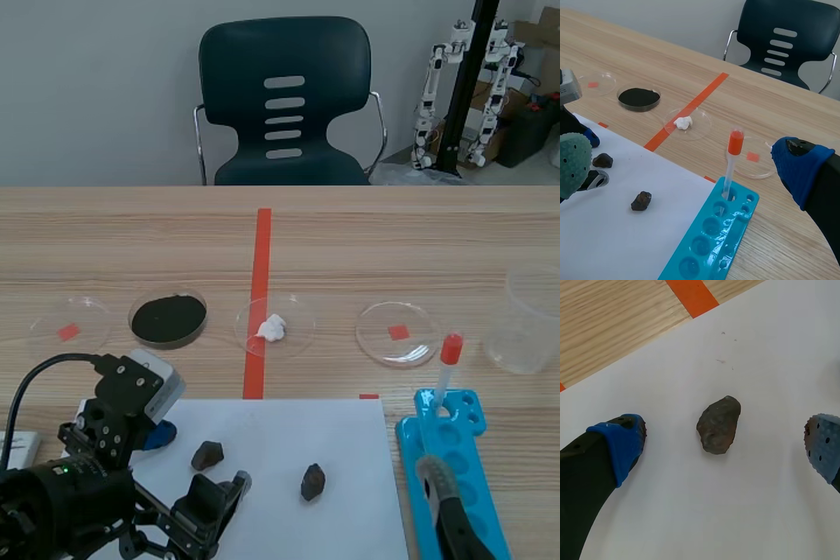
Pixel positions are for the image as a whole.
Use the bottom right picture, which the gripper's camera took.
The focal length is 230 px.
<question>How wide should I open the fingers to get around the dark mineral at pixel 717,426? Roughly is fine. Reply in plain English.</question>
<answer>Side to side, the width of the dark mineral at pixel 717,426 is about 0.02 m.</answer>
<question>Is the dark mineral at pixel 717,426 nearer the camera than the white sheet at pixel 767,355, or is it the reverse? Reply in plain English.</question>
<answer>Of the dark mineral at pixel 717,426 and the white sheet at pixel 767,355, nearest the camera position is the dark mineral.</answer>
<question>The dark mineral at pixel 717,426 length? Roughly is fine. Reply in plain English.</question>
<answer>The longest visible dimension of the dark mineral at pixel 717,426 is 0.03 m.</answer>
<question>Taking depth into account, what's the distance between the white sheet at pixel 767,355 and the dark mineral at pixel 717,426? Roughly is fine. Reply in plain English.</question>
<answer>The segment joining the white sheet at pixel 767,355 and the dark mineral at pixel 717,426 has a length of 0.06 m.</answer>
